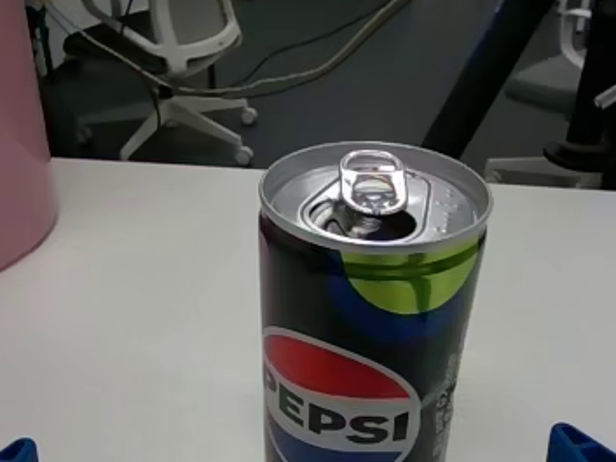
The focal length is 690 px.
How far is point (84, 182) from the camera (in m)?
0.395
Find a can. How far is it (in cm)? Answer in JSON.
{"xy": [372, 347], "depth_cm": 14.6}
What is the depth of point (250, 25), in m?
4.195
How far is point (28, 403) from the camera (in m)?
0.241
